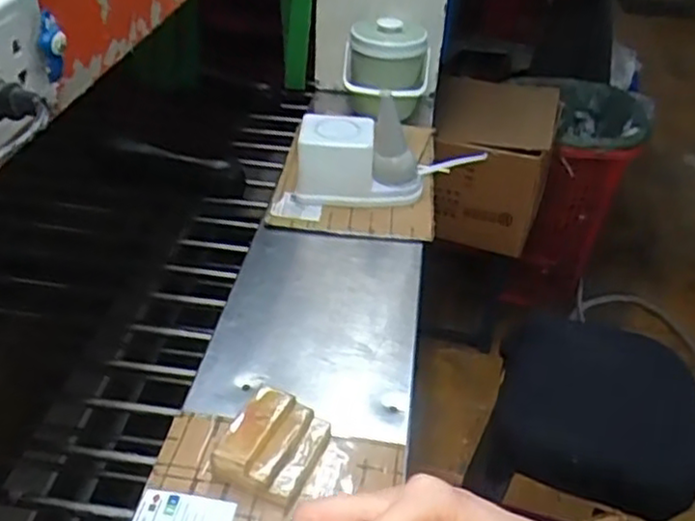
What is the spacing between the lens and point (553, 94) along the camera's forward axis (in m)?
1.93

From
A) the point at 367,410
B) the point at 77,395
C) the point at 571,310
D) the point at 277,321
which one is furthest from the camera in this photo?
the point at 571,310

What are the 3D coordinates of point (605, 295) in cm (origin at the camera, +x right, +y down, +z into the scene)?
(85.3, 11.6, 232.1)

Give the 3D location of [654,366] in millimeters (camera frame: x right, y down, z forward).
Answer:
(475, 163, 1085)

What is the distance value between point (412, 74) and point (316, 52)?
251 mm

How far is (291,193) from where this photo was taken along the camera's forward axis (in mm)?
1079

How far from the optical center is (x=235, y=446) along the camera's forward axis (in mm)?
645

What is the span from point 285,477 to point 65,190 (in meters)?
0.73

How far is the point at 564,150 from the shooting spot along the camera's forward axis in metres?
1.85

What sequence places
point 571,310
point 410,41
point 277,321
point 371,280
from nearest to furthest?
point 277,321 < point 371,280 < point 410,41 < point 571,310

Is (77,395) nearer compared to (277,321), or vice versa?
(277,321)

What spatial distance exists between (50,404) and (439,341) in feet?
3.86

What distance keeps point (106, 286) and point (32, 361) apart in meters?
0.16

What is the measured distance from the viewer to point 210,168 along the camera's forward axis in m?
1.15

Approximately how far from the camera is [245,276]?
940 mm

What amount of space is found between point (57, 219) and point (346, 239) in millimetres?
495

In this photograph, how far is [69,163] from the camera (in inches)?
45.32

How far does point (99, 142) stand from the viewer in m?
1.15

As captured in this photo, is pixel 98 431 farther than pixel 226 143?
No

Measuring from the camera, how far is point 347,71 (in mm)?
1268

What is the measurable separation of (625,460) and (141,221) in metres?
0.83

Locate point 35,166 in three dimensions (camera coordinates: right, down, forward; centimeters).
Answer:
(-50.9, -15.3, 114.6)

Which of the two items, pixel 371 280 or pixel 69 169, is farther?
pixel 69 169
